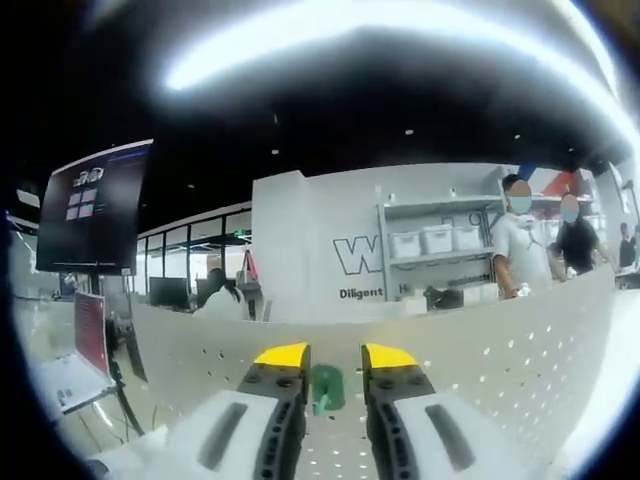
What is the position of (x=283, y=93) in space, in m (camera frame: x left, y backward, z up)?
(0.463, -1.571, 1.429)

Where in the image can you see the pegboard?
(520, 341)

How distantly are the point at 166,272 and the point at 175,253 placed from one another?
23.36 inches

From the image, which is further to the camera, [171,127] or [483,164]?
[483,164]

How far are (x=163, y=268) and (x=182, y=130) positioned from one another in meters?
3.905

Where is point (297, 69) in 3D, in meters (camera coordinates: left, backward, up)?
(0.299, -1.312, 1.494)

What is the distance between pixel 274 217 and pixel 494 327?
2840 mm

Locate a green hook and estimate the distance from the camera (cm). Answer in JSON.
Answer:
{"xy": [326, 386], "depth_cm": 14.0}

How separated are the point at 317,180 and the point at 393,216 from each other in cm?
122.1

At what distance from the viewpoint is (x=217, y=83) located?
4.163 ft

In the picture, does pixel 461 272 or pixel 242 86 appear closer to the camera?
pixel 242 86

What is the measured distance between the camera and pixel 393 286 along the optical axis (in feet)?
7.947

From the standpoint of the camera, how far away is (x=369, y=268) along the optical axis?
8.524 feet

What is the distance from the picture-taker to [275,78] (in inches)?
54.33

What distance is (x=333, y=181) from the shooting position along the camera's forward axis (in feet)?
9.397

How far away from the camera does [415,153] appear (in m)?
2.504

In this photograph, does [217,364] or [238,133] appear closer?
[217,364]

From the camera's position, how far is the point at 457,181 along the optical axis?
2495 millimetres

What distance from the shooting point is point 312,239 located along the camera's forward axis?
279.2cm
